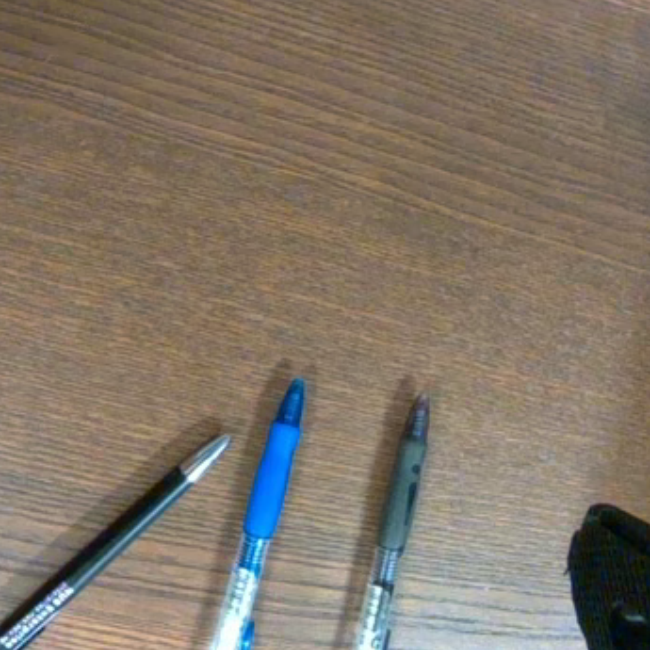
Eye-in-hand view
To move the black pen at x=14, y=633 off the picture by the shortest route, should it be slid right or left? Left.
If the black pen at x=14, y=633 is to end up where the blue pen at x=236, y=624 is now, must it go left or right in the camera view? Right.
